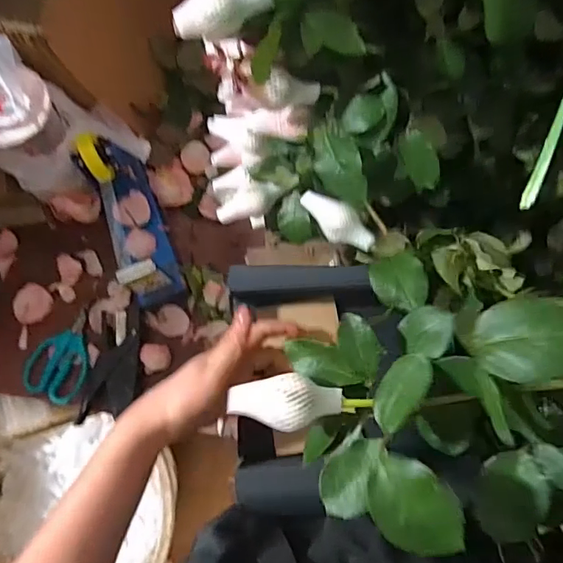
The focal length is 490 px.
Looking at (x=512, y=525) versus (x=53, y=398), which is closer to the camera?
(x=512, y=525)

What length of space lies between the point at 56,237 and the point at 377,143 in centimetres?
45.0

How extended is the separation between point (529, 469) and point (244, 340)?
0.775ft

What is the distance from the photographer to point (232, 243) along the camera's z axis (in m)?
0.657

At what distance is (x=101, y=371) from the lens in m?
0.600

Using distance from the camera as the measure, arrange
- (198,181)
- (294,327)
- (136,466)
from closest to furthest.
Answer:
1. (136,466)
2. (294,327)
3. (198,181)

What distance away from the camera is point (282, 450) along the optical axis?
0.462 metres

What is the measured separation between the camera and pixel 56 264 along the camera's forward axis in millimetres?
658

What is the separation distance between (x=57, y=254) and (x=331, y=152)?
1.351 feet

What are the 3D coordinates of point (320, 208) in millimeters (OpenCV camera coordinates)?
(39, -71, 489)

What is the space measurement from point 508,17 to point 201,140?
45.9 centimetres

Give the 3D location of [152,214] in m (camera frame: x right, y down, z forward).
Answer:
(-0.159, -0.083, 0.628)

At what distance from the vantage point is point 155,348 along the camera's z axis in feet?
2.018

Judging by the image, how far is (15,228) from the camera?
0.670 meters

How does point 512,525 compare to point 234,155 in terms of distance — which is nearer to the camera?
point 512,525

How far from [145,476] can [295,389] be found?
152mm

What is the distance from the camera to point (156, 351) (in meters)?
0.614

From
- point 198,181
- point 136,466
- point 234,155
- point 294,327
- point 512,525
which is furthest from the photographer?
point 198,181

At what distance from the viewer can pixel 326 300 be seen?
1.665 feet

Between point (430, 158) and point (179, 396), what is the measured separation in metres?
0.291

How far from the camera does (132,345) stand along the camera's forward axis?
0.611 meters

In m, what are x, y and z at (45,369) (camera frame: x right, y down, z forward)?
(-0.287, 0.108, 0.617)
